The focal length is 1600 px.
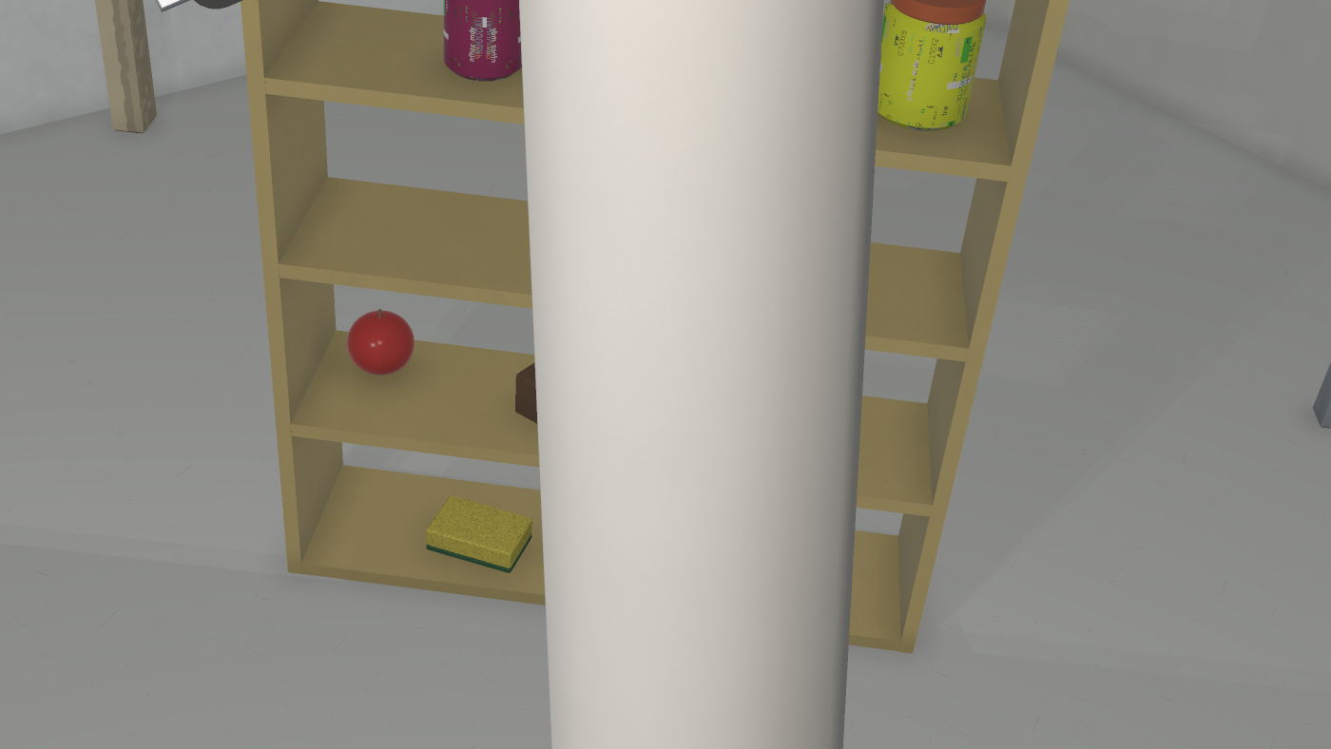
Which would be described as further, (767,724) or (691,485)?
(767,724)

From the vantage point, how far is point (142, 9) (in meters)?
2.398

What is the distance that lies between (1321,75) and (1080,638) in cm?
127.8

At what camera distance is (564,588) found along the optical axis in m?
0.317

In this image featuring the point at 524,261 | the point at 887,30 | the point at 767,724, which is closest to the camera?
the point at 767,724

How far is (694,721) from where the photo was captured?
0.314 m

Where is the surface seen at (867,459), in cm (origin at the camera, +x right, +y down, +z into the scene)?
(20.5, 8.6, 162.8)

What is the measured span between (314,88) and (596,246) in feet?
3.814

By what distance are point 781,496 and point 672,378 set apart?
0.033m

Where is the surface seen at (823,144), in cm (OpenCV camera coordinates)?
(2.7, -3.9, 27.1)

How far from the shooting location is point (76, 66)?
8.051 ft

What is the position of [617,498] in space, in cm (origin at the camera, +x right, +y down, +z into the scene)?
(-0.9, 2.3, 29.6)

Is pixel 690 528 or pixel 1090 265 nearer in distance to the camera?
pixel 690 528

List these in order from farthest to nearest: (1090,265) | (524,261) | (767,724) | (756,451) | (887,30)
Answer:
1. (1090,265)
2. (524,261)
3. (887,30)
4. (767,724)
5. (756,451)

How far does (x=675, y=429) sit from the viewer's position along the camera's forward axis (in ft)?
0.939

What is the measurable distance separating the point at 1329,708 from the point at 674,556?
5.176ft

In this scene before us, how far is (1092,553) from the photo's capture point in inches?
72.78

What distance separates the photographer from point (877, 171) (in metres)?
2.553

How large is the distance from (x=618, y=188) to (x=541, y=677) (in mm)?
1406

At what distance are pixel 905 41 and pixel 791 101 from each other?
3.696 ft

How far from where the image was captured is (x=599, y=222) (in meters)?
0.274

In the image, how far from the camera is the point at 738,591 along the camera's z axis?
11.87 inches
